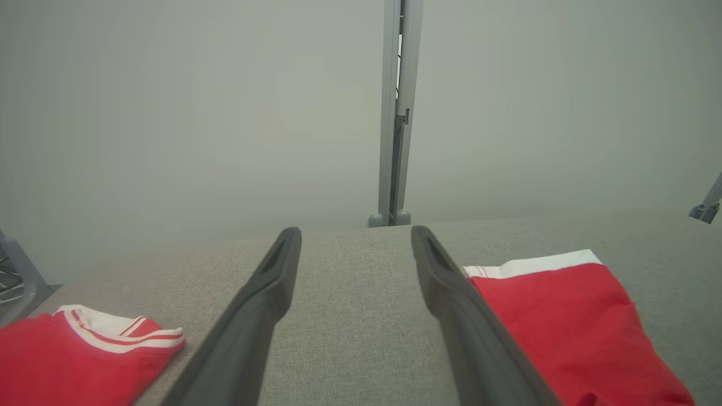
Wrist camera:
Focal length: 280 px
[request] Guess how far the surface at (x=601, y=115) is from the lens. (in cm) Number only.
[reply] 66.9
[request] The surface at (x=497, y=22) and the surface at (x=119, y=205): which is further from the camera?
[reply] surface at (x=119, y=205)
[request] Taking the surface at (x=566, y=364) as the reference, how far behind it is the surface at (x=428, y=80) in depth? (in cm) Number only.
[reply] 42.5
